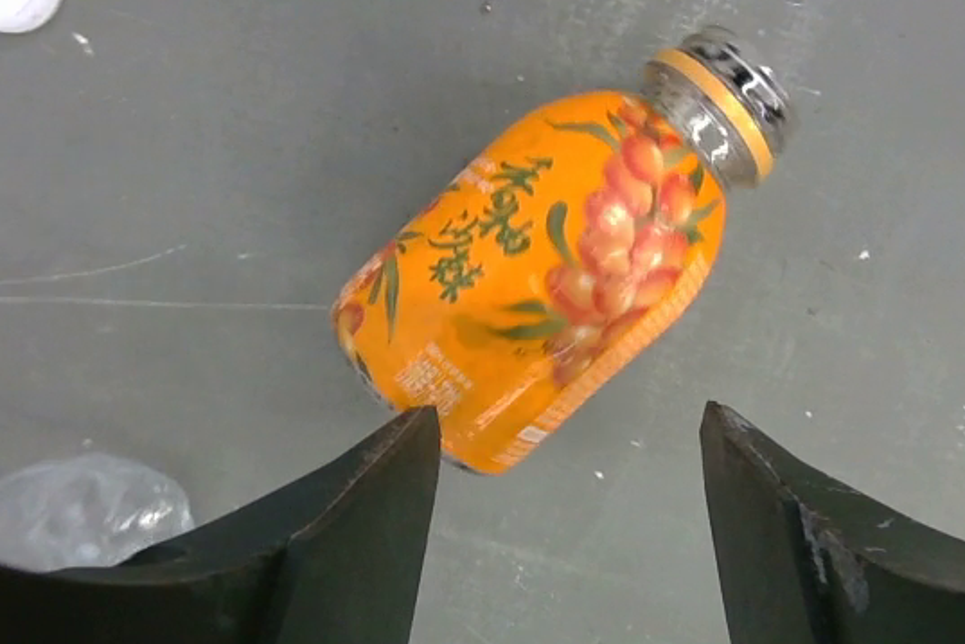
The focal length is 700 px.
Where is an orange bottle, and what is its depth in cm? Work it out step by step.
Pixel: (572, 243)
Opposite edges: (491, 144), (663, 330)
Size in the image = sqrt((663 - 491)^2 + (330 - 144)^2) = 253 px
Physical size: about 5.7 cm
Depth = focal length * physical size / size in the image = 700 * 5.7 / 253 = 15.8 cm
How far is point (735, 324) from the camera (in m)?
0.227
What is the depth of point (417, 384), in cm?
15.0
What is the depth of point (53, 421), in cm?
21.4
